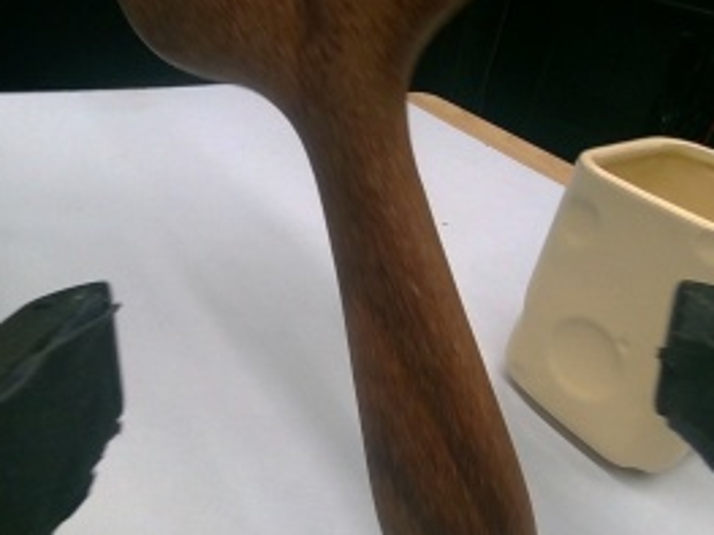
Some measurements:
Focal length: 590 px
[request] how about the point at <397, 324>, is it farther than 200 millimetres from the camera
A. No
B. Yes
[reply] A
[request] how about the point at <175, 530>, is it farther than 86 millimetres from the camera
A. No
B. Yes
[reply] B
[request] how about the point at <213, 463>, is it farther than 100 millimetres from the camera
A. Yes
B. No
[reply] A
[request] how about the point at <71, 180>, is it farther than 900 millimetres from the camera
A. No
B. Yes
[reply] A
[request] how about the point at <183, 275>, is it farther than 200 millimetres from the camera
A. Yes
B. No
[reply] A
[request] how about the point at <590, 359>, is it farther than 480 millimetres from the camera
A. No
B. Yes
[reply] A
